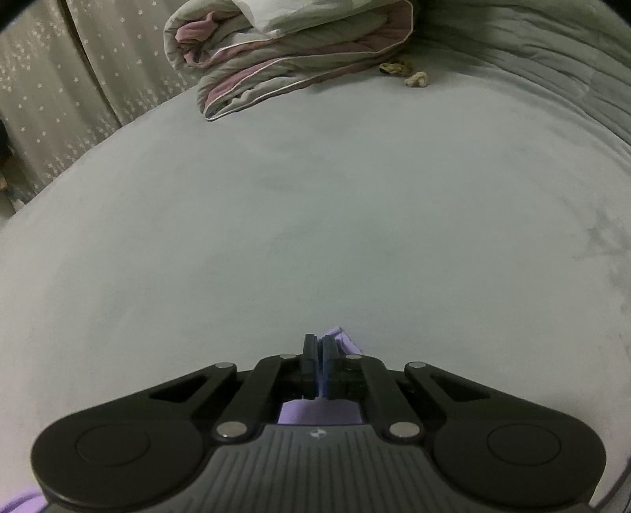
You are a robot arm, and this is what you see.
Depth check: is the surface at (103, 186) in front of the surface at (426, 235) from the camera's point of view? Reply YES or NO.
NO
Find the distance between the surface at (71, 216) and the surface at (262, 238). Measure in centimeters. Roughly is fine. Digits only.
50
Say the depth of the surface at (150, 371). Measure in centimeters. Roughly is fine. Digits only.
18
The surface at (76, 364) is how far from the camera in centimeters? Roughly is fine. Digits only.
20
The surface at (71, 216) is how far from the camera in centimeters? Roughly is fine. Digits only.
43
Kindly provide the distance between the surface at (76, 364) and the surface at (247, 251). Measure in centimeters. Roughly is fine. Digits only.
20
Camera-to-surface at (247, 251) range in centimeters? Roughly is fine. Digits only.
23
